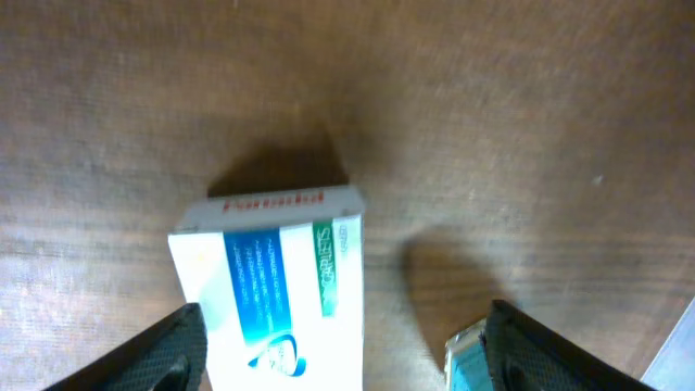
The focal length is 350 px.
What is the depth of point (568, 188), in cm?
13.1
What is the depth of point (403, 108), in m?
0.112
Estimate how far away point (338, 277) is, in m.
0.101
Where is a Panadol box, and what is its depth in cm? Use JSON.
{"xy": [266, 248], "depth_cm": 9.4}
